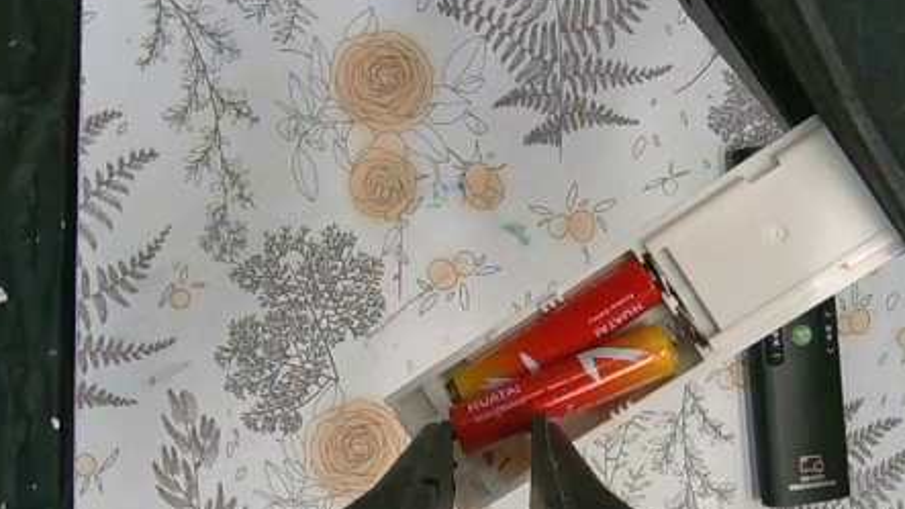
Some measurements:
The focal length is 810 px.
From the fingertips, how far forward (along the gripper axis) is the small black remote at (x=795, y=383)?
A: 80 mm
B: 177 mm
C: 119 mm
C: 119 mm
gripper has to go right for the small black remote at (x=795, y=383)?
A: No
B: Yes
B: Yes
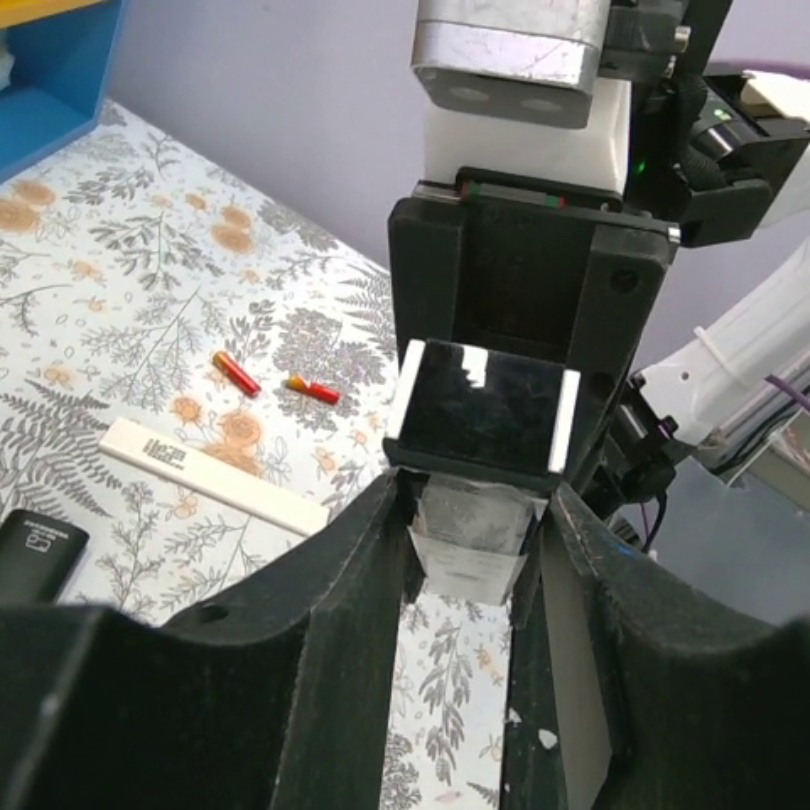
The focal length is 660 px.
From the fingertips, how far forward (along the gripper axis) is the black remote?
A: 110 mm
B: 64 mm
B: 64 mm
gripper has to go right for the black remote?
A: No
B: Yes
A: No
